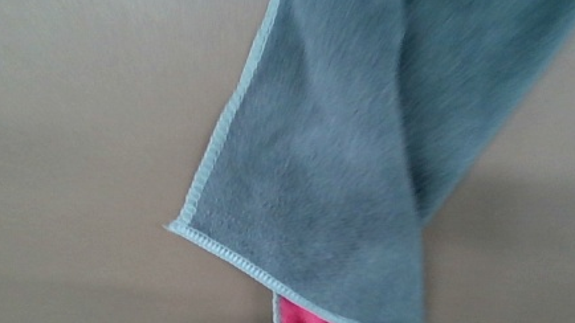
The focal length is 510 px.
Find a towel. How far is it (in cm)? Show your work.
Position in the image: (418, 17)
Endpoints: (250, 51), (471, 164)
Apparent size = sqrt((471 - 250)**2 + (164 - 51)**2) = 248 px
Physical size ~ 11.0 cm
Depth = focal length * physical size / apparent size = 510 * 11.0 / 248 = 22.6 cm
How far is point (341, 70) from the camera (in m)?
0.209
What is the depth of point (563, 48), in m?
0.217
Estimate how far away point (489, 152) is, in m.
0.232
